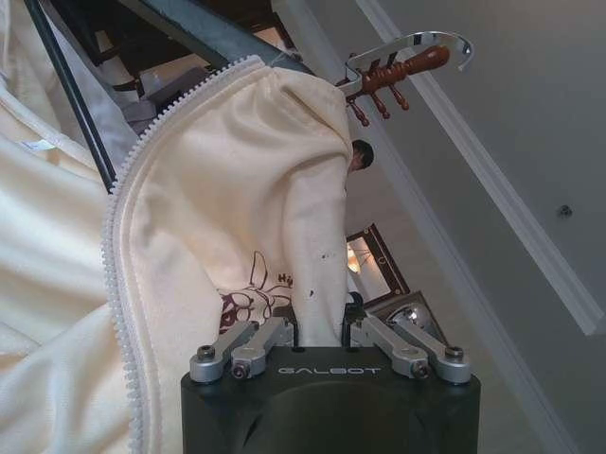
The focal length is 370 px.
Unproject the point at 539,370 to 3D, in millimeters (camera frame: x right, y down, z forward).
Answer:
(1958, 1151, 2998)

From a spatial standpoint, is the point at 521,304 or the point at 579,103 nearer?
the point at 579,103

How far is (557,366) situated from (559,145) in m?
1.70

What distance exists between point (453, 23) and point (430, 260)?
202.2 cm

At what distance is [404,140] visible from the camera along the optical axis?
12.120ft

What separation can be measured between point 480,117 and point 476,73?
0.32 metres

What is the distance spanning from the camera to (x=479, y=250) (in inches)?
124.54

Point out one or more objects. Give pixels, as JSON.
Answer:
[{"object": "ribbed collar", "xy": [285, 237]}]

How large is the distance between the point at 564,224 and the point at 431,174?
1.30m

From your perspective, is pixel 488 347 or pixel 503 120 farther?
pixel 488 347

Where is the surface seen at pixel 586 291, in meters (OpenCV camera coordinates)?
(1.867, 0.406, 2.388)

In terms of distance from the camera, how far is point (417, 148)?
3.53 meters

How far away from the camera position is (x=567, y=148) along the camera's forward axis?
2109mm

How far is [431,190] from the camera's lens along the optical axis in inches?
140.46

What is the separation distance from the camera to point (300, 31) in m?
4.72

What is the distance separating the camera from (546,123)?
2.18 m

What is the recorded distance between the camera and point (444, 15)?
2.65 m

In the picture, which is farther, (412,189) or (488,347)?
(412,189)
